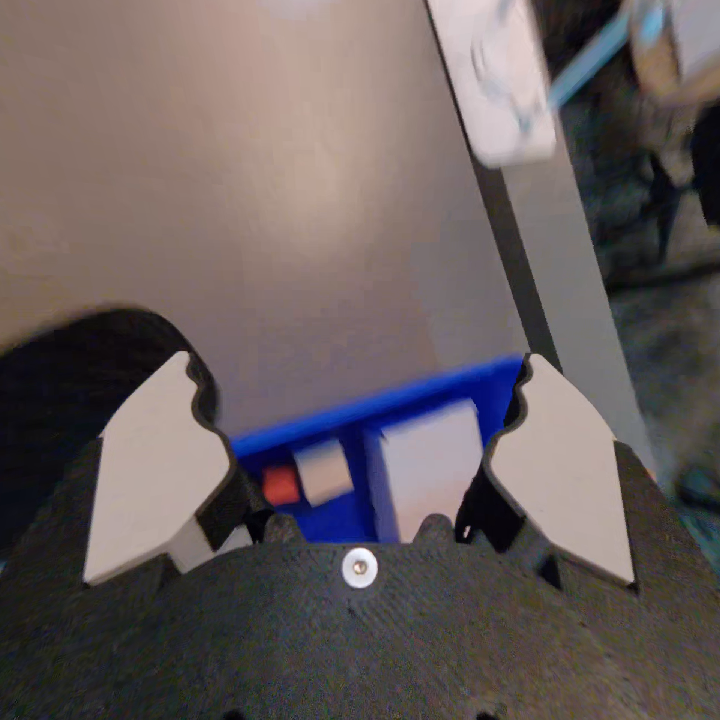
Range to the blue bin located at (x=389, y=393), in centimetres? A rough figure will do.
around 21 cm
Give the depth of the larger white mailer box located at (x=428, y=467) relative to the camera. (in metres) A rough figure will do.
around 0.27 m
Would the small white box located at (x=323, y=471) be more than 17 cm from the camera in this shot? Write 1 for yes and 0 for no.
1
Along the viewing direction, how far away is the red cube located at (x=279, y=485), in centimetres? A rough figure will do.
around 25 cm
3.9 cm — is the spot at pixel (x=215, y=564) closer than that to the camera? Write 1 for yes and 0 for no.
0
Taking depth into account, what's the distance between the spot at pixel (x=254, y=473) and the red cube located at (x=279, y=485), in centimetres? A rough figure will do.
around 3 cm
